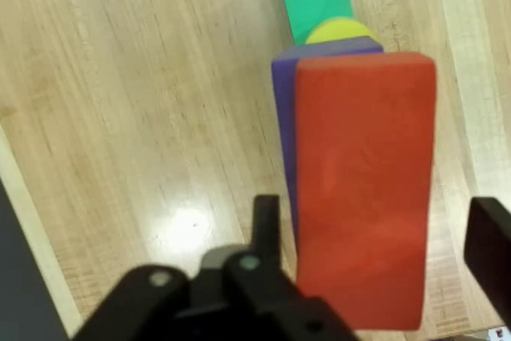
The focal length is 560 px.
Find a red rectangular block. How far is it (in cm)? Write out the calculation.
Pixel: (364, 93)
Edges: (297, 190), (429, 190)
Apparent size = 429 - 297 = 132 px
Actual size: about 3.5 cm
Depth = focal length * actual size / apparent size = 560 * 3.5 / 132 = 14.8 cm
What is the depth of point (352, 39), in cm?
23.0
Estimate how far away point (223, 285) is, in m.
0.119
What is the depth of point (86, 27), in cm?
41.1
